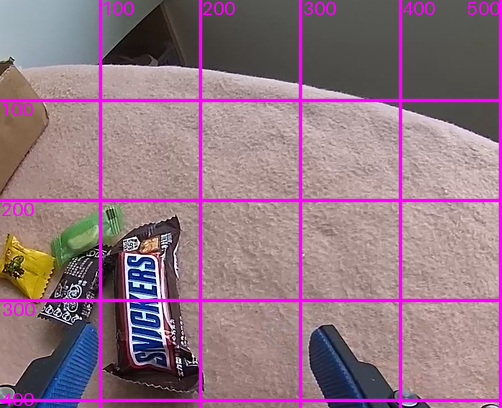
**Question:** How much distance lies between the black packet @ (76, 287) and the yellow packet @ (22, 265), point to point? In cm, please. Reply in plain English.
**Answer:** My estimate is 5 centimeters.

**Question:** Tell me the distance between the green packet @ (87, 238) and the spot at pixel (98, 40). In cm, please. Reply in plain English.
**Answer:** Somewhere around 48 centimeters.

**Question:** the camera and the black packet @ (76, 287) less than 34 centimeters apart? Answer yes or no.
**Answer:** Yes

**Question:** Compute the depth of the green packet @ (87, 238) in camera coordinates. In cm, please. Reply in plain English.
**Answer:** Estimated at 17 centimeters.

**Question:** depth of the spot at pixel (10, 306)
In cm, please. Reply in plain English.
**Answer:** Its depth is about 16 centimeters.

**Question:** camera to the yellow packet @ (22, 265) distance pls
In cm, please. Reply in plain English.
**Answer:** Approximately 16 centimeters.

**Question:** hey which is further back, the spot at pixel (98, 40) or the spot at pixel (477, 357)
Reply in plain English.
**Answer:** Looks like the spot at pixel (98, 40).

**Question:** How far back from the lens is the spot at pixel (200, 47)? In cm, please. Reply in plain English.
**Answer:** The camera is 73 centimeters from the spot at pixel (200, 47).

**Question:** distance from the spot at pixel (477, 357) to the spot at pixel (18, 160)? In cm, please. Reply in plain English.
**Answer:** Close to 31 centimeters.

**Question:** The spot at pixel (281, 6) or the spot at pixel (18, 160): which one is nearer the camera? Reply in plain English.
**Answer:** The spot at pixel (18, 160), it seems.

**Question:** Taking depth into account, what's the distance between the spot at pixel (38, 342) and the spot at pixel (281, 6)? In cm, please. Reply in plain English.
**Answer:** My estimate is 64 centimeters.

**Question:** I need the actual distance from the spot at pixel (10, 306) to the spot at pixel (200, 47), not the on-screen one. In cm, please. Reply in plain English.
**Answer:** The distance is about 71 centimeters.

